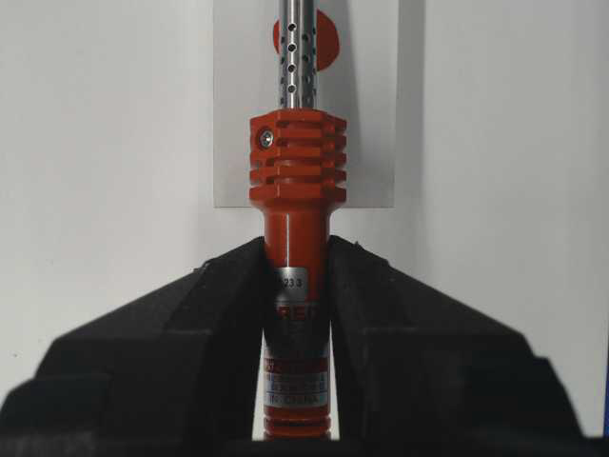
Which is farther from the spot the photo was taken from, the spot at pixel (158, 212) or the soldering iron @ (297, 171)? Use a full sentence. Between the soldering iron @ (297, 171) and the spot at pixel (158, 212), the one that lies farther from the camera is the spot at pixel (158, 212).
Let me check the distance from the soldering iron @ (297, 171) to the spot at pixel (281, 397). Use a full sentence. The soldering iron @ (297, 171) and the spot at pixel (281, 397) sit about 0.053 m from each other.
Depth to the spot at pixel (500, 391), please. Use a full sentence. The distance from the camera to the spot at pixel (500, 391) is 0.070 m.
How far into the scene is the spot at pixel (162, 134), counting from the camera? Use a full sentence. In this image, the depth of the spot at pixel (162, 134) is roughly 0.193 m.
From where this photo was taken, how far away is the spot at pixel (374, 188)? Use a full sentence. Relative to the camera, the spot at pixel (374, 188) sits at a depth of 0.190 m.
Say which is nearer to the lens: the spot at pixel (281, 397) or the spot at pixel (168, 259). Use a full sentence. Weighing the spot at pixel (281, 397) against the spot at pixel (168, 259) for camera distance, the nearer is the spot at pixel (281, 397).
From where this photo was taken, how far away is the spot at pixel (500, 317)? Use a full sentence. The distance between the lens and the spot at pixel (500, 317) is 0.213 m.
What's the spatial distance between the spot at pixel (500, 391) and the spot at pixel (168, 259)? Use a full sentence. Measured in 3D, the distance from the spot at pixel (500, 391) to the spot at pixel (168, 259) is 0.143 m.
